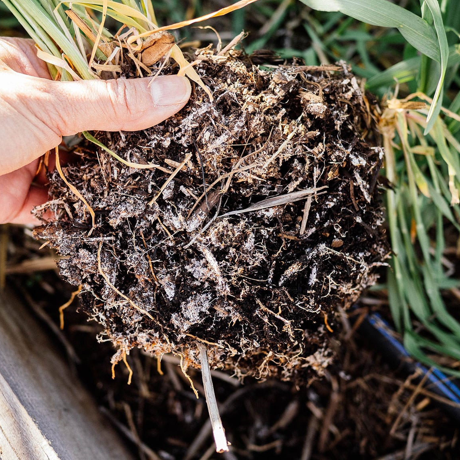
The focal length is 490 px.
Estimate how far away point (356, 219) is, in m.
0.232
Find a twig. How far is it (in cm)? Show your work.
Pixel: (212, 404)
Edge pixels: (200, 344), (221, 452)
Span in pixels = √((221 - 200)² + (452 - 344)²) = 110 px
True span ≈ 5.1 cm
Depth = focal length · true span / span in pixels = 490 · 5.1 / 110 = 22.7 cm
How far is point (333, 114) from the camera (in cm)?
23.6
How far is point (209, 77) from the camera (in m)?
0.225
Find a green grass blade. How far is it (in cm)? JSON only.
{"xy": [370, 14], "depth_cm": 22.5}
